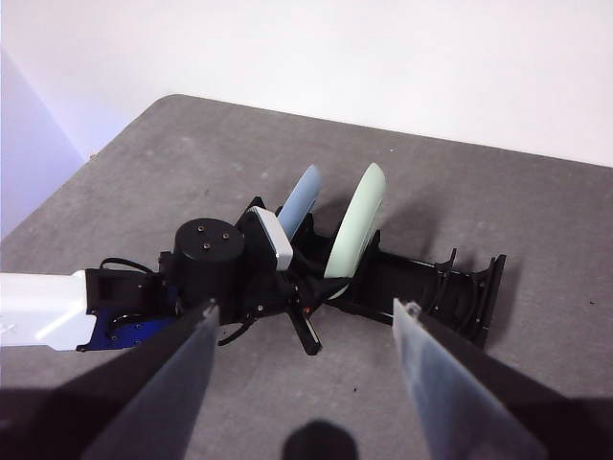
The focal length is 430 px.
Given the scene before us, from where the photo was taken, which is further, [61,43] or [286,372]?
[61,43]

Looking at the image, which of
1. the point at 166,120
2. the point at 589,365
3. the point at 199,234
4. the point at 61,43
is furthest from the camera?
the point at 61,43

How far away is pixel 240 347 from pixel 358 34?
1.907 ft

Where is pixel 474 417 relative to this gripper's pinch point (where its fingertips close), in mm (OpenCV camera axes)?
(31, 8, -36)

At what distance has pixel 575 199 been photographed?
28.29 inches

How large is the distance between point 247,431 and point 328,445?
0.352 feet

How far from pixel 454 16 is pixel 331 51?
0.24 meters

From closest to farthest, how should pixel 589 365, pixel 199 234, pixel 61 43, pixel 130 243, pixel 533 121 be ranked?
pixel 199 234
pixel 589 365
pixel 533 121
pixel 130 243
pixel 61 43

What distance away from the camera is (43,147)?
1.41 metres

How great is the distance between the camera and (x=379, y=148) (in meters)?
0.88

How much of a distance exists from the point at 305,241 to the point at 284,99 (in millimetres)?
419

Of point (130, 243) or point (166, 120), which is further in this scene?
point (166, 120)

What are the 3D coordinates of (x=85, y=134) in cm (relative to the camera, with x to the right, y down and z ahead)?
(-76.5, -31.5, 145.4)

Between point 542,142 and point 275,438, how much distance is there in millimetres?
664

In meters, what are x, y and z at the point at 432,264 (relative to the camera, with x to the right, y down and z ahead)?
(0.181, 0.056, 0.659)

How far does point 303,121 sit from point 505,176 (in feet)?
1.46

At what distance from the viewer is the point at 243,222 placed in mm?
440

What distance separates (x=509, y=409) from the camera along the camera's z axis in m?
0.08

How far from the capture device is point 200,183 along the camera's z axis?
891mm

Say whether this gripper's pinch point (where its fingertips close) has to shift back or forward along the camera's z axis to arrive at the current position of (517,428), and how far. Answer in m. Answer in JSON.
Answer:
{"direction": "back", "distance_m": 0.050}

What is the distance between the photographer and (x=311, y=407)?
0.57 m

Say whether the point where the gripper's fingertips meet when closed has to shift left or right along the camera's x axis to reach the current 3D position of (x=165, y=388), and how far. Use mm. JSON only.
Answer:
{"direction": "left", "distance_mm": 32}

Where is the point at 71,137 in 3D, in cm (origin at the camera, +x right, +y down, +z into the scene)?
(-84.8, -31.9, 151.7)

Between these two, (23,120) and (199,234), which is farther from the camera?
(23,120)

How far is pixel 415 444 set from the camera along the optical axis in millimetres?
524

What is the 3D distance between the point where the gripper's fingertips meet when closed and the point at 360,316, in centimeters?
53.5

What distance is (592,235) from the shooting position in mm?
672
